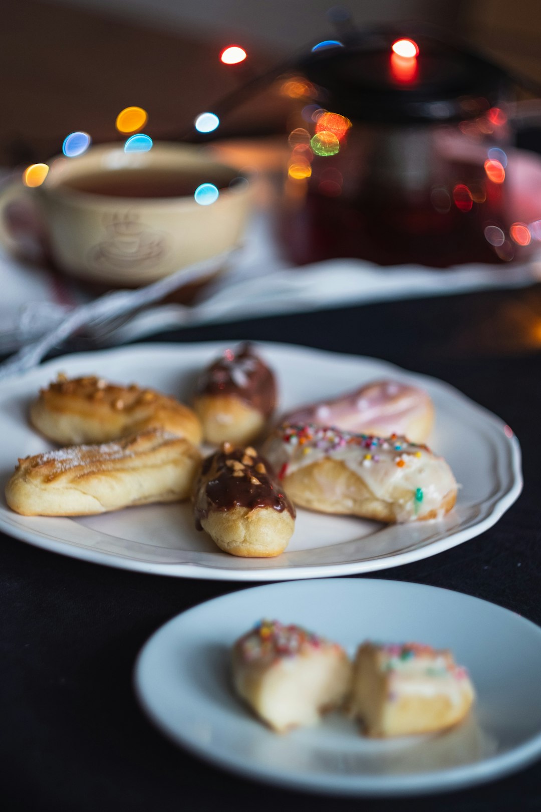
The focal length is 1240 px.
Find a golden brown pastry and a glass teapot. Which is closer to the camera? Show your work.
Golden brown pastry: pixel (104, 476), depth ≈ 52.4 cm
Glass teapot: pixel (397, 153), depth ≈ 77.2 cm
Compare the depths: 52.4 < 77.2
Closer: golden brown pastry
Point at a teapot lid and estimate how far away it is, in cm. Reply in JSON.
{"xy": [403, 78], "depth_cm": 74.3}
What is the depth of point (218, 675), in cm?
44.9
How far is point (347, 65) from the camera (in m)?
0.758
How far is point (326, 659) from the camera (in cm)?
44.0
